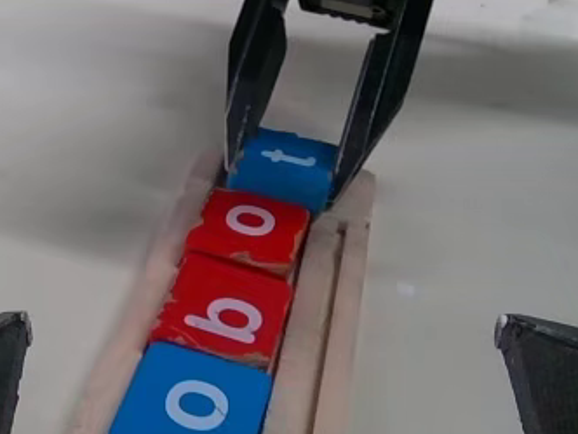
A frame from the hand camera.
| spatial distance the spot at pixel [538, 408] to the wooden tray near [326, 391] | 84 millimetres. |
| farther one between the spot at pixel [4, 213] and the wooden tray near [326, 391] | The spot at pixel [4, 213]. |
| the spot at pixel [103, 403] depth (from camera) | 159 millimetres. |
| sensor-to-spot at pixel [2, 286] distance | 188 millimetres. |
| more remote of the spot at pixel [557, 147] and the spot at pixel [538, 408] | The spot at pixel [557, 147]. |
